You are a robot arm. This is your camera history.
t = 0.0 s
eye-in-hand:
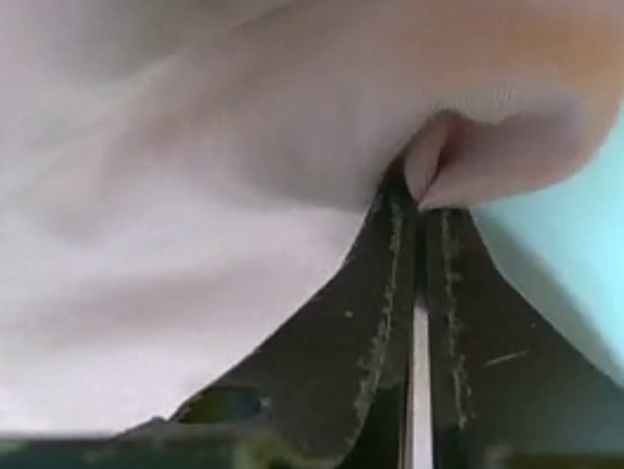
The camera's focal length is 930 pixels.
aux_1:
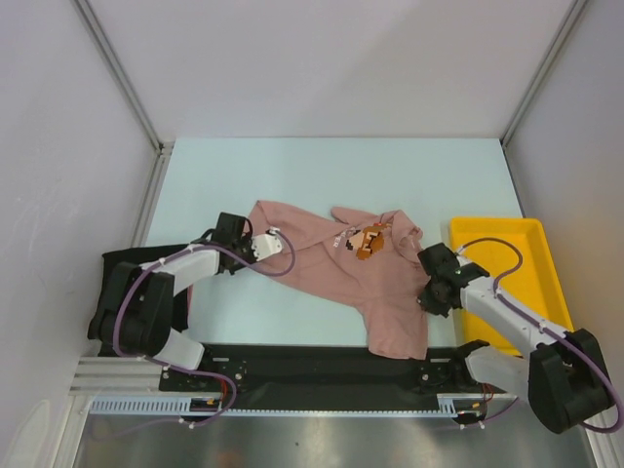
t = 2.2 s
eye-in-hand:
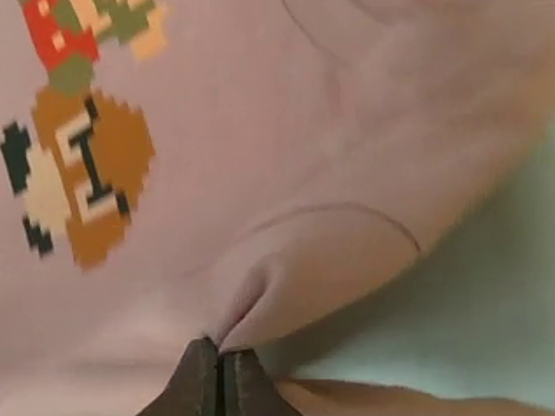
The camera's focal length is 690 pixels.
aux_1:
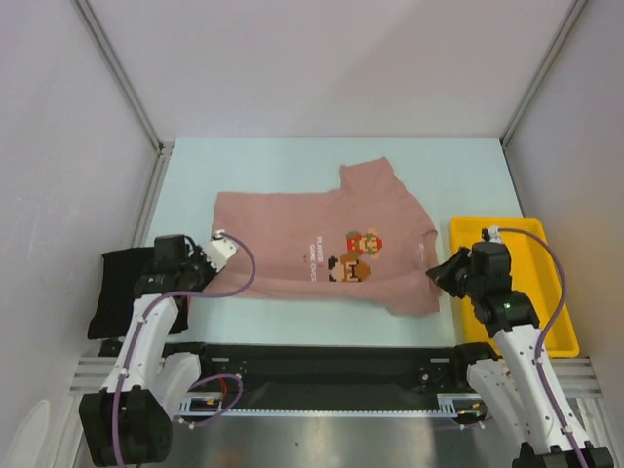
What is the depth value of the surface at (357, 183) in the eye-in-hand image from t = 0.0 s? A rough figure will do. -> About 14 cm from the camera.
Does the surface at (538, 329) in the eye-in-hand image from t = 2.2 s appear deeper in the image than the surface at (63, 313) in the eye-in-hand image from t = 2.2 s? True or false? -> false
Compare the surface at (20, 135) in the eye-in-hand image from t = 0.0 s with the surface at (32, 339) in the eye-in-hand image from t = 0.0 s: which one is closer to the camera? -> The surface at (20, 135) in the eye-in-hand image from t = 0.0 s.
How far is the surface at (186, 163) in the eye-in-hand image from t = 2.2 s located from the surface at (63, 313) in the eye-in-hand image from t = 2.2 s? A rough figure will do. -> ~11 cm
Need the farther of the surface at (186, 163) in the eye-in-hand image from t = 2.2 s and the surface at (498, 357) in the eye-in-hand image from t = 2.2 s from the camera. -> Probably the surface at (186, 163) in the eye-in-hand image from t = 2.2 s.
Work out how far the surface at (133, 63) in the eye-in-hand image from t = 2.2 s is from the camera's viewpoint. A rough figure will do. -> Depth: 33 cm.
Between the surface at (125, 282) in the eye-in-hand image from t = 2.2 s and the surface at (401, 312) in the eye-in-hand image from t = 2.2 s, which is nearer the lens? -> It looks like the surface at (401, 312) in the eye-in-hand image from t = 2.2 s is nearer.
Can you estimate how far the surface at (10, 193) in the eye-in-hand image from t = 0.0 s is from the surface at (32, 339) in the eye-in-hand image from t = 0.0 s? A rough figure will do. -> 3 cm
